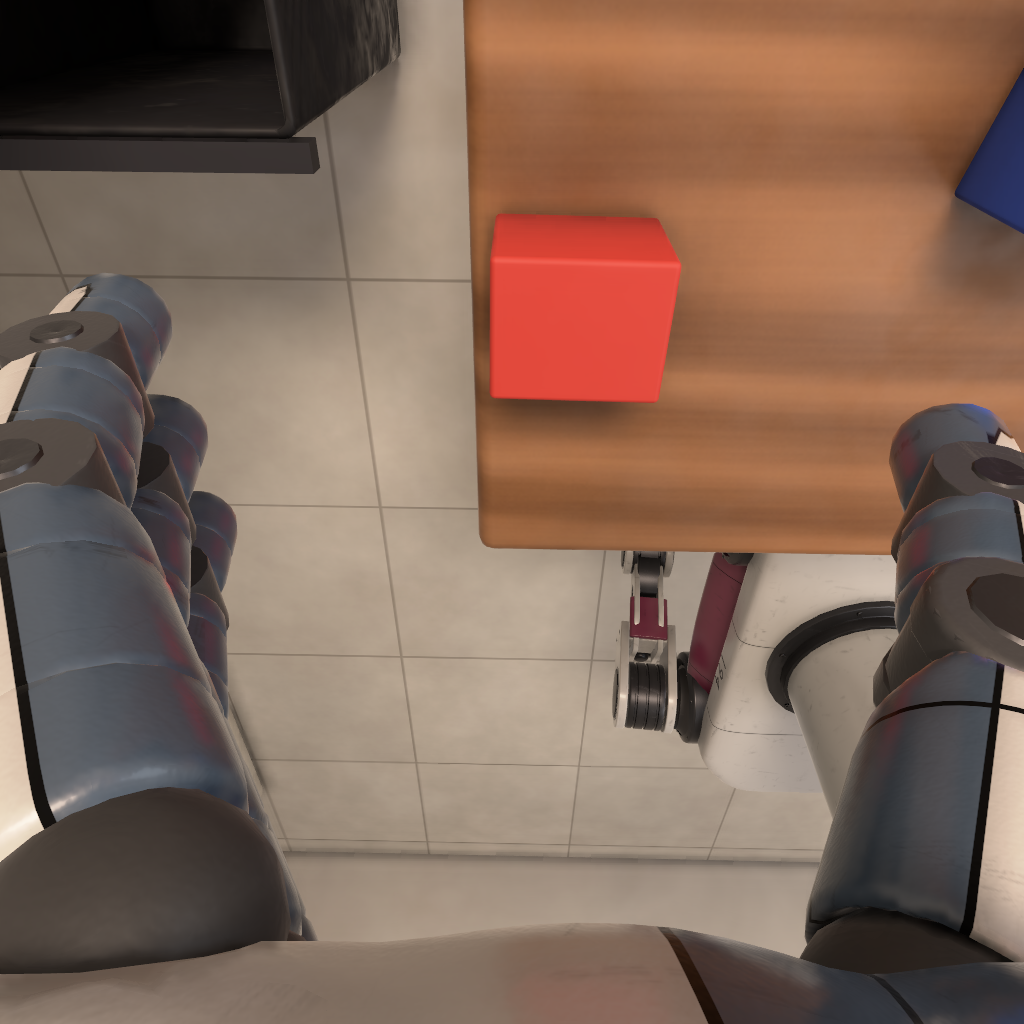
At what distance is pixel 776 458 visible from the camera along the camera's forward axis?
318 millimetres

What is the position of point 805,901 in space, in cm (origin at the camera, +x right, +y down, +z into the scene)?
(90.8, 120.5, 214.4)

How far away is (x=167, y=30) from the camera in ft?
2.873

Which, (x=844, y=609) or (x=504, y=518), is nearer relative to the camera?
(x=504, y=518)

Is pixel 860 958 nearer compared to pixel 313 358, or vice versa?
pixel 860 958

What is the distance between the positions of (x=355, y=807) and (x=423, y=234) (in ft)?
5.567

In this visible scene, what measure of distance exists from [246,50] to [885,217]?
3.037 feet

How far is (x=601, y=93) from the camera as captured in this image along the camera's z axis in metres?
0.229

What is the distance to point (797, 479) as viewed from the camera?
1.066 feet

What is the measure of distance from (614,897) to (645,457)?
2215mm

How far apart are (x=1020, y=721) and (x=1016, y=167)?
223 millimetres

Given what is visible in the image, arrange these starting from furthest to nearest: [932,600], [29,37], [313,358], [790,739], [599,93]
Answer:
[313,358] > [790,739] > [29,37] > [599,93] > [932,600]

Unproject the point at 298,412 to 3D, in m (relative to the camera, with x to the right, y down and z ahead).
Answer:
(-0.379, -0.177, 1.230)

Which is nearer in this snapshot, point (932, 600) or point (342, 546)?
point (932, 600)

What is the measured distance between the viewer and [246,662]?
1663 millimetres

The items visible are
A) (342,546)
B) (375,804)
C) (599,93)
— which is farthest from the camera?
(375,804)

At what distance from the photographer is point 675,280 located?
0.218m

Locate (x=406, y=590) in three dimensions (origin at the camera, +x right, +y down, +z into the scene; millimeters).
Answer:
(-229, 170, 1502)

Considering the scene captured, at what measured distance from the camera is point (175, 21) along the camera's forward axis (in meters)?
0.870

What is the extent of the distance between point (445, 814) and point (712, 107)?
2.151 m

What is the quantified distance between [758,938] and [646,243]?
2.383 metres

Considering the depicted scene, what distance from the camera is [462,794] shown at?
2018 millimetres

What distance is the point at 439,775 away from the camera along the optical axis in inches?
77.06
